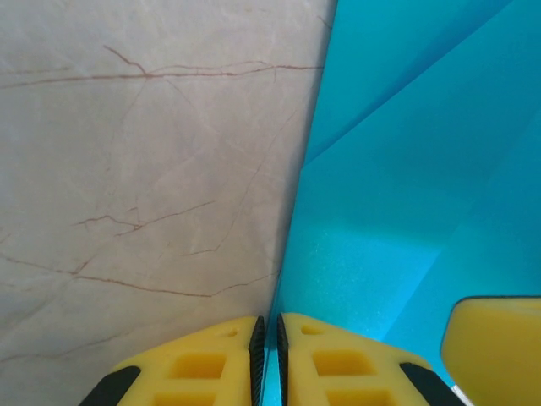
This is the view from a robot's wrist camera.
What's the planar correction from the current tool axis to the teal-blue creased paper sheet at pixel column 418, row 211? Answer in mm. 49 to the right and 23 up
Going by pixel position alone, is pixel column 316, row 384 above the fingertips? no
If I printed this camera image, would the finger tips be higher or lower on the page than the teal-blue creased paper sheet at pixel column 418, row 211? lower
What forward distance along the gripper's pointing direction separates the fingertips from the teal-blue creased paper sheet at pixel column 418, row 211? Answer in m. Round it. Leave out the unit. 0.03
